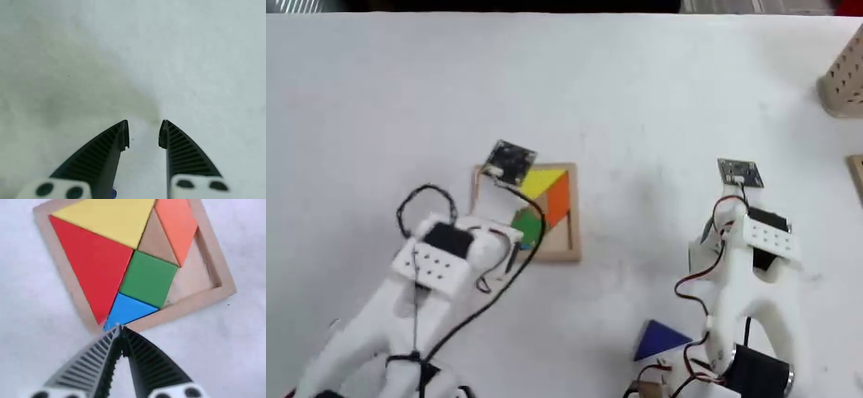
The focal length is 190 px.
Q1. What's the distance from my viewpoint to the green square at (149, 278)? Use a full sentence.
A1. By my estimate, the green square at (149, 278) is 0.146 m from the camera.

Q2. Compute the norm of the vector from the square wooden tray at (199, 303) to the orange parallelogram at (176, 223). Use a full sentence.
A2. The direct distance between the square wooden tray at (199, 303) and the orange parallelogram at (176, 223) works out to 0.064 m.

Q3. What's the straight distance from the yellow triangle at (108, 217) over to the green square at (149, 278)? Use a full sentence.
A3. The distance separating the yellow triangle at (108, 217) and the green square at (149, 278) is roughly 0.055 m.

